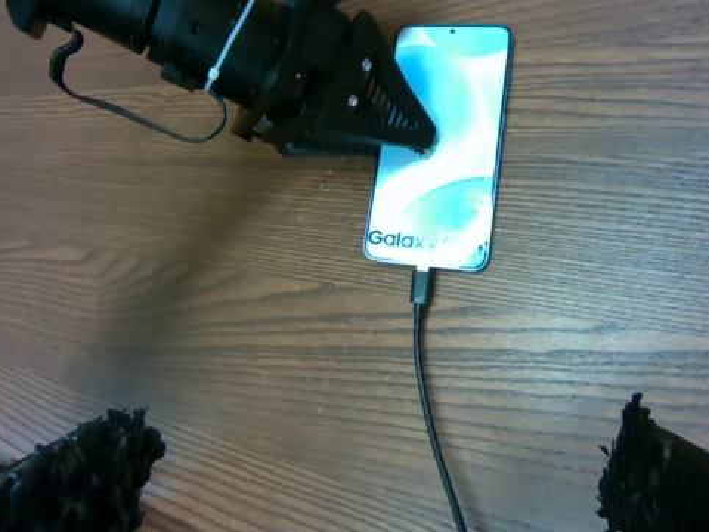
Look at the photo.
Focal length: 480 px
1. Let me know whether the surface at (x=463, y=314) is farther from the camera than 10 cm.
yes
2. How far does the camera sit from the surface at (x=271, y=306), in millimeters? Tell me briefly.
The surface at (x=271, y=306) lies at roughly 349 mm from the camera.
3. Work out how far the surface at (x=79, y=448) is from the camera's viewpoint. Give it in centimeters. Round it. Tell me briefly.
The estimated depth of the surface at (x=79, y=448) from the camera is 8 cm.
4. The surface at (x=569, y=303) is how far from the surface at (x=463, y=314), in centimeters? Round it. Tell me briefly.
Between the surface at (x=463, y=314) and the surface at (x=569, y=303), the distance is 6 cm.
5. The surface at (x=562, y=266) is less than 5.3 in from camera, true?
no
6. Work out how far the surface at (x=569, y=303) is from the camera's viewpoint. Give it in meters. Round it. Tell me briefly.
The camera sees the surface at (x=569, y=303) at a depth of 0.26 m.
